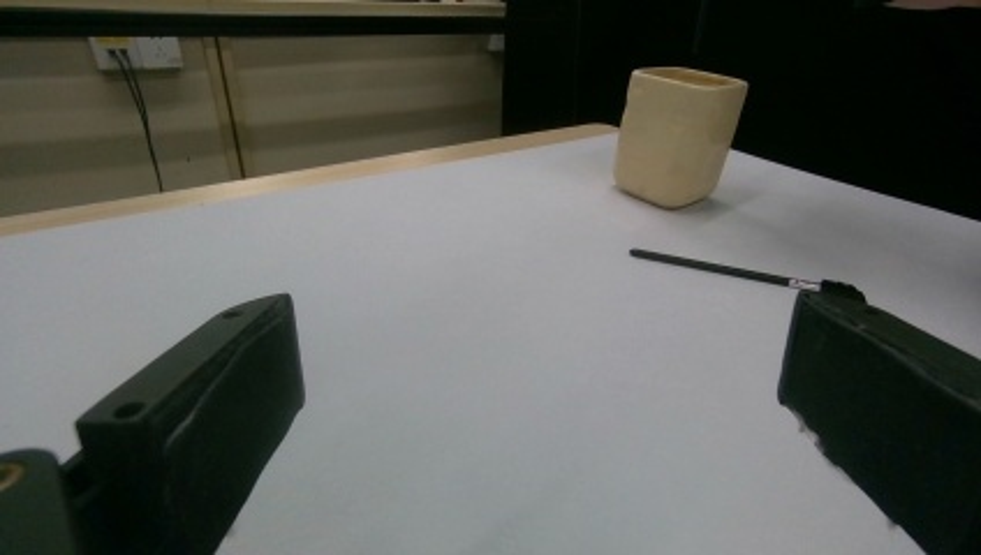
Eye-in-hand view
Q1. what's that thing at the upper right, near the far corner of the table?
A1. a beige cup or holder

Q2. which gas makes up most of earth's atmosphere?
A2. nitrogen

Q3. Tell me how far it is between the thin black brush @ (729, 269) and the cup @ (679, 135). Reply in plain English.
A3. 5 inches

Q4. Can you estimate how wide the cup @ (679, 135) actually is? Reply in plain English.
A4. Best guess: 4 inches.

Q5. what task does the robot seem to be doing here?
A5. It looks like it's about to pick up the thin black stick, maybe to put it in the container.

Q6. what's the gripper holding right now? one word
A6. nothing

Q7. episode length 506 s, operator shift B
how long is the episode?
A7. 506 s

Q8. Which is at less depth: the cup @ (679, 135) or the thin black brush @ (729, 269)? Reply in plain English.
A8. I'd say the thin black brush.

